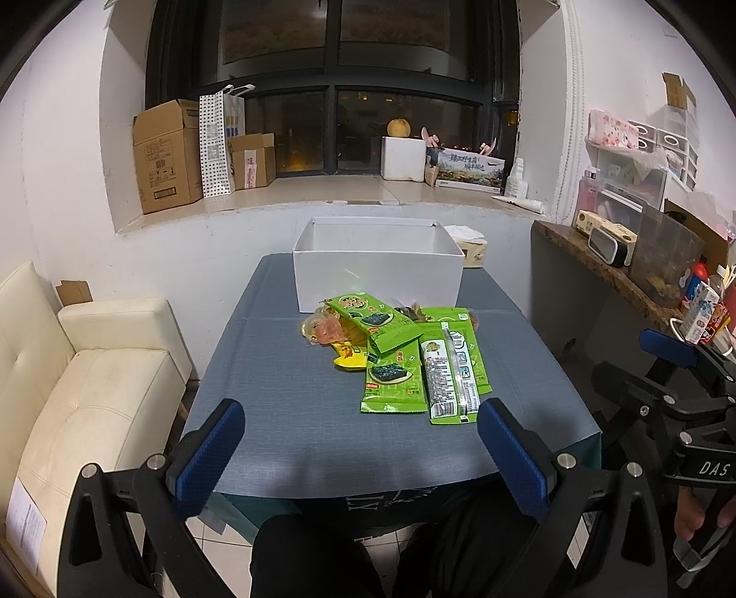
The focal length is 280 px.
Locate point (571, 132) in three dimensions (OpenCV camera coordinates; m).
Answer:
(0.685, -0.611, 0.579)

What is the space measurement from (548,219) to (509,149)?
0.433 metres

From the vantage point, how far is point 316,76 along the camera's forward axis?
0.845 meters

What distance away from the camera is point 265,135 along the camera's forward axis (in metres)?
0.972

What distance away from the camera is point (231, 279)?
2.591 feet

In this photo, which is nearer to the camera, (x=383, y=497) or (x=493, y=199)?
(x=383, y=497)

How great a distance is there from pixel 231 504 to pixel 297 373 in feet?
0.681

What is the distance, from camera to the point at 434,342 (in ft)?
1.247

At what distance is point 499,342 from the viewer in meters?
0.449

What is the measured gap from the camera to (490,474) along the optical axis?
0.269 m

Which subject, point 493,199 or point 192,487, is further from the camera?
point 493,199

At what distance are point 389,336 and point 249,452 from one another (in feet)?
0.744

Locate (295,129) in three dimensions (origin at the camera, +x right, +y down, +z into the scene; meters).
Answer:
(-0.294, -0.824, 1.010)

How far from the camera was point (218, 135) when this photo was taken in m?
0.731

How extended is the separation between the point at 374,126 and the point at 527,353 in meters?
1.119

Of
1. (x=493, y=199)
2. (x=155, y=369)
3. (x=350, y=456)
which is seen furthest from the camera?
(x=493, y=199)

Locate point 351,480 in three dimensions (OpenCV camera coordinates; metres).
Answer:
(-0.012, 0.172, 0.267)

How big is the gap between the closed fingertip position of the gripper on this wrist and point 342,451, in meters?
0.202

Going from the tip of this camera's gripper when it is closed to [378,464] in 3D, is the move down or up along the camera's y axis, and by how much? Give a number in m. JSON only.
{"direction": "down", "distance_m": 0.126}

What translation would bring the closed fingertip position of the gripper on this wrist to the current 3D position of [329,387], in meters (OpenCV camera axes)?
(-0.045, 0.057, 0.241)

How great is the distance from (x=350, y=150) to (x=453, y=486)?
126.4 cm

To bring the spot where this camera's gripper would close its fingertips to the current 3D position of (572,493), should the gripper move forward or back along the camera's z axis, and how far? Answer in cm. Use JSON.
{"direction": "back", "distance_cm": 8.1}

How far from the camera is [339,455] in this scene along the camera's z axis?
290 millimetres

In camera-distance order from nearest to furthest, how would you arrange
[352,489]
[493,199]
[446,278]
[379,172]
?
[352,489]
[446,278]
[493,199]
[379,172]

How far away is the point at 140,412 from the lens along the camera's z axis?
582 mm

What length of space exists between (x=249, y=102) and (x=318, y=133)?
35.7 centimetres

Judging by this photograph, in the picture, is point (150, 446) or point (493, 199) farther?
point (493, 199)
